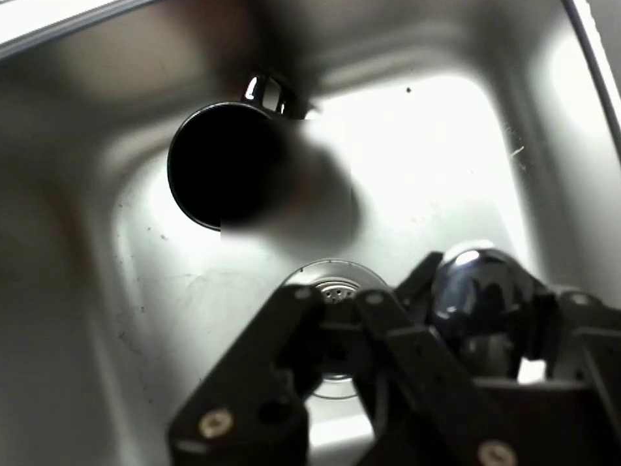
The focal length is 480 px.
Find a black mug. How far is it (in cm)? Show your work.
Pixel: (225, 166)
Edge pixels: (177, 202), (294, 128)
Size in the image = sqrt((294 - 177)^2 + (202 - 128)^2) = 138 px
Physical size ≈ 9.2 cm
Distance from the camera = focal length * physical size / size in the image = 480 * 9.2 / 138 = 32.0 cm
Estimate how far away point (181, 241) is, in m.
0.427
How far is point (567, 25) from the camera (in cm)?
26.5
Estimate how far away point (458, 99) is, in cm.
40.0
